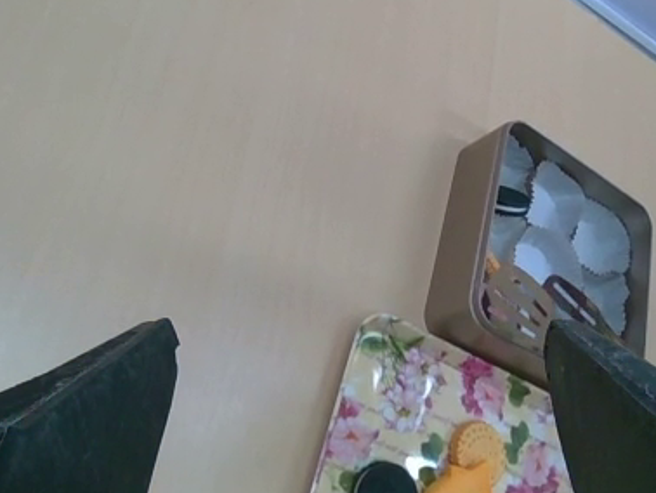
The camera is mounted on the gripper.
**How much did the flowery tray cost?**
I can't tell the tray's price from a photo.

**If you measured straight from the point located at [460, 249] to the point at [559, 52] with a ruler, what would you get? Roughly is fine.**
31cm

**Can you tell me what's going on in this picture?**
A gripper is held over a light tabletop with a floral tray holding cookies and a brown box containing paper cups, a dark cookie and a slotted utensil.

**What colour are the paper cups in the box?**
White

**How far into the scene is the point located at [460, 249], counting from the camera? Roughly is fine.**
50cm

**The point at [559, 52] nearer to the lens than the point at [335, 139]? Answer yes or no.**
no

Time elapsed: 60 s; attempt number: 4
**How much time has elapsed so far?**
60 s have elapsed.

